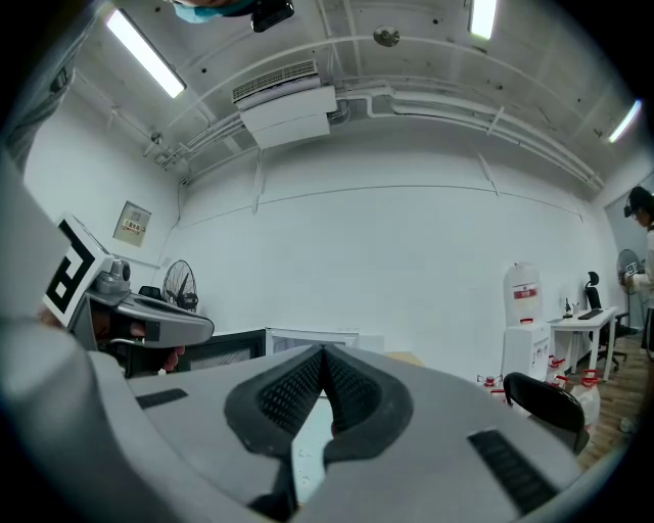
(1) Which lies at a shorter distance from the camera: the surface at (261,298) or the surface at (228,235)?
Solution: surface at (261,298)
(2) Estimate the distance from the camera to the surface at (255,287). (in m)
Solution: 1.27
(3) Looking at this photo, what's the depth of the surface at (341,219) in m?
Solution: 1.25
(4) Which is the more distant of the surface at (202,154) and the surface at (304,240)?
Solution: surface at (202,154)
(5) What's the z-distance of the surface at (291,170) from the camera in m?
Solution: 1.51
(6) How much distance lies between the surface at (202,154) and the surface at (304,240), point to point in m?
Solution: 2.12
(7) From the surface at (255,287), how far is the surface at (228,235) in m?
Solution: 0.70
